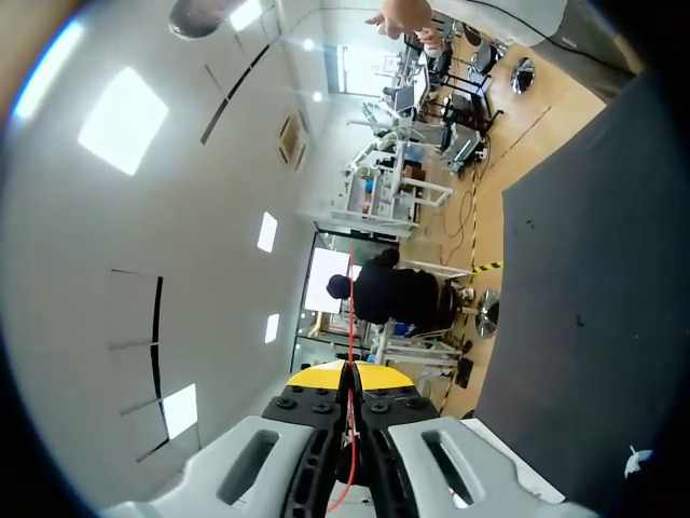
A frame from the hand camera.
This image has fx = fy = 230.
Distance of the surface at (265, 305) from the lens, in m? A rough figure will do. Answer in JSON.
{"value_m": 3.93}
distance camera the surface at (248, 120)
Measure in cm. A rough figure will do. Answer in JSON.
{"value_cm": 212}
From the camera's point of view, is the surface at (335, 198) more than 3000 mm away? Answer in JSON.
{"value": true}
